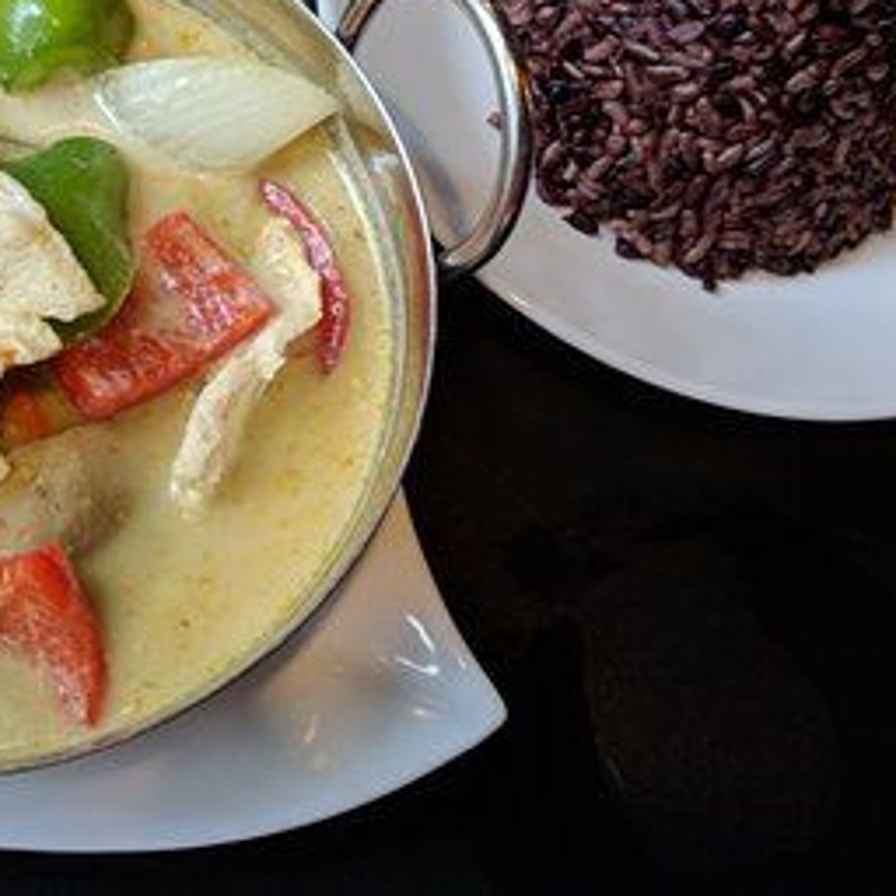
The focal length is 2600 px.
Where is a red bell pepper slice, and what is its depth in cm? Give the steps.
Location: (166, 323)
Edges: (78, 407), (229, 257)
Span in pixels = √((229 - 78)² + (407 - 257)²) = 213 px
Real span ≈ 3.6 cm
Distance from the camera = focal length × real span / span in pixels = 2600 × 3.6 / 213 = 43.9 cm
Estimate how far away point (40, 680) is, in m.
0.41
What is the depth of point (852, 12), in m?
0.51
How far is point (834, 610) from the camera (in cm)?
48.5
